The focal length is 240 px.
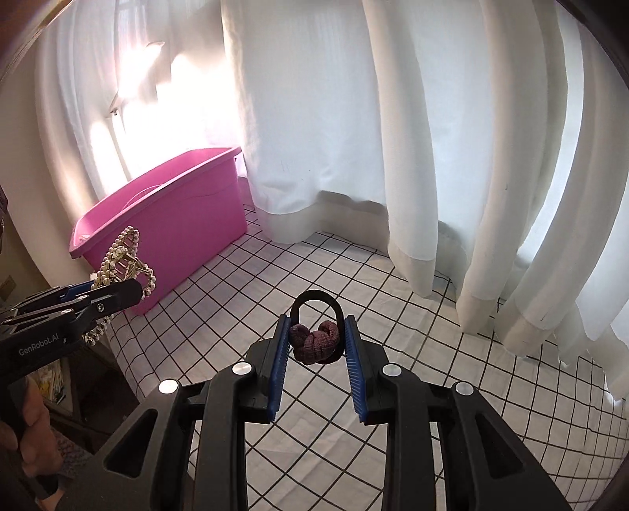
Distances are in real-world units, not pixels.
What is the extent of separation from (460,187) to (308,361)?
0.947ft

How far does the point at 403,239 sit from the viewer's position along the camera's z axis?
0.974ft

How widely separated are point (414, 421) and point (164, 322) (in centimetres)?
41.2

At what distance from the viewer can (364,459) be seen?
0.614 ft

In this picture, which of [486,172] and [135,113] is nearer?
[486,172]

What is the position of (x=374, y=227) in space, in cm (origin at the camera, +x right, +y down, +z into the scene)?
(9.9, -6.9, 39.6)

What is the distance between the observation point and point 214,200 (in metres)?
0.396

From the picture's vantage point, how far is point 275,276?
0.400 m

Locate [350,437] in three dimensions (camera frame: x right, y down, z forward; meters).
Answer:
(0.037, 0.179, 0.207)

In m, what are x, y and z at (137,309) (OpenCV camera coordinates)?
(-0.325, 0.076, 0.348)

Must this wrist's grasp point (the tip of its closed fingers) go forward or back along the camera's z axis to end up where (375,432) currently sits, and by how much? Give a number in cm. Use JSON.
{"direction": "forward", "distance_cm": 7.9}

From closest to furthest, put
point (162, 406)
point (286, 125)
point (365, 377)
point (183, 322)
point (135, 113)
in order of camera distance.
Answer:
1. point (162, 406)
2. point (365, 377)
3. point (286, 125)
4. point (183, 322)
5. point (135, 113)

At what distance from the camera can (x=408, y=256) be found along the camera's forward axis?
303 millimetres

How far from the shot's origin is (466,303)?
260 mm

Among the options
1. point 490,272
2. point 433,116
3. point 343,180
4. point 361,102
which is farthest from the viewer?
point 343,180

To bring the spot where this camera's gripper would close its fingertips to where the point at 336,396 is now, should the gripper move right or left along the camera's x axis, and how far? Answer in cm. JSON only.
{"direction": "right", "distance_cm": 2.2}

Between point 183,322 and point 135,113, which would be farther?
point 135,113

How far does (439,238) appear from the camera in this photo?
0.333 metres

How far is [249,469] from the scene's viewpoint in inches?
7.31

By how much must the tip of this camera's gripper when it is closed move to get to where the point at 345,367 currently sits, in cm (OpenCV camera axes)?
(3.4, 8.3, 14.2)

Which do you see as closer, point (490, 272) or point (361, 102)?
point (490, 272)

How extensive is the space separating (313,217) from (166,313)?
32.4 centimetres

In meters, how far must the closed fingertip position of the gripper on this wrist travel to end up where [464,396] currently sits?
0.085

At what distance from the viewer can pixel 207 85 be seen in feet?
1.204

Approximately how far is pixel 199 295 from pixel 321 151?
12.62 inches

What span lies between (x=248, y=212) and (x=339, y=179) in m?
0.280

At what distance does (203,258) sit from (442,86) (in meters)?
0.479
